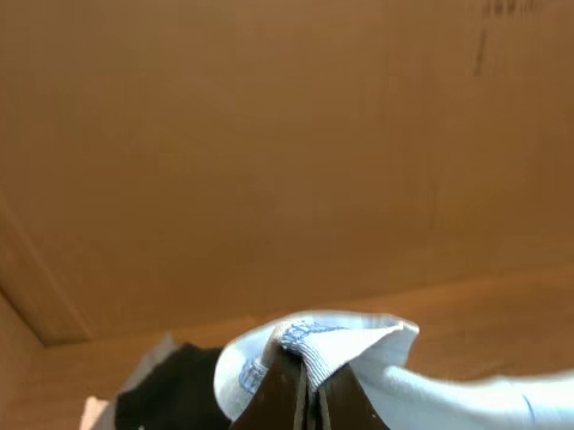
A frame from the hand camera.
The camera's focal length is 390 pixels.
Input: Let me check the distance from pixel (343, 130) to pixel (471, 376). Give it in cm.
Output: 53.4
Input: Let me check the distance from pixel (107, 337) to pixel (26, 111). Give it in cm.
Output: 53.1
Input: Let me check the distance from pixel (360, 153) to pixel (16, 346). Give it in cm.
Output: 82.2
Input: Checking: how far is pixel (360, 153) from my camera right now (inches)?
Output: 29.2
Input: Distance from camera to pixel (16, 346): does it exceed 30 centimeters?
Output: Yep.
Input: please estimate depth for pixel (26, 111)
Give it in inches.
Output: 25.1
